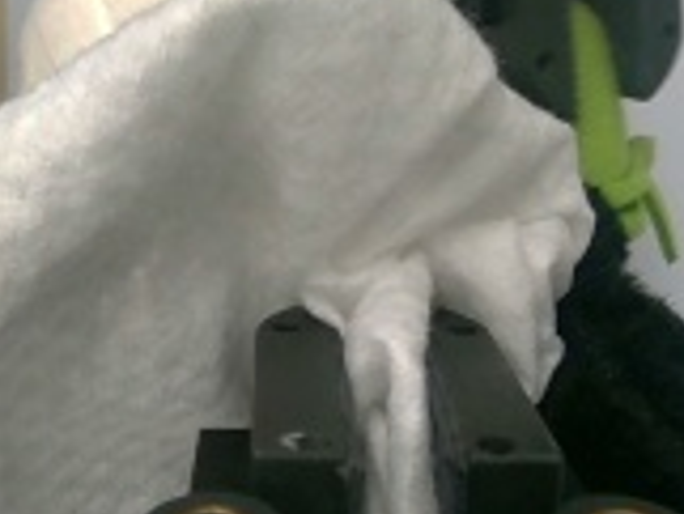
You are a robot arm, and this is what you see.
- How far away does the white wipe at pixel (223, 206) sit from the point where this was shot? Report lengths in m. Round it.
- Approximately 0.10 m.
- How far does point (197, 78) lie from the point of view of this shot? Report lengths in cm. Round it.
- 9 cm or so.
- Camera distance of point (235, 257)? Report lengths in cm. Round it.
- 11 cm, roughly.
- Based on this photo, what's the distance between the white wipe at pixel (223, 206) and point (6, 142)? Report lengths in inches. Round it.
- Estimated: 1 in.
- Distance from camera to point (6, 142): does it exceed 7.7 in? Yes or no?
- No
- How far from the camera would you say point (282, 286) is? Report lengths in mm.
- It's roughly 112 mm from the lens.
